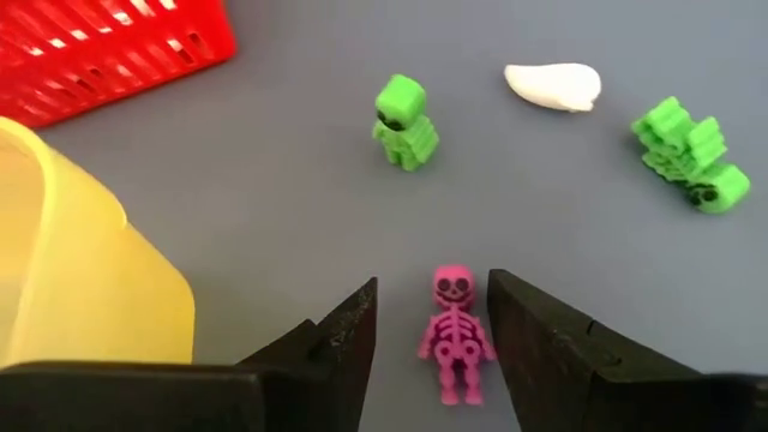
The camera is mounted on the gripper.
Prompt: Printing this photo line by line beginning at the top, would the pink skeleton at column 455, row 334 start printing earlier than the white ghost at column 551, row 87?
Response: No

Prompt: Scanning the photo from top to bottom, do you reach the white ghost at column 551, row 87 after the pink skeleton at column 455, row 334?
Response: No

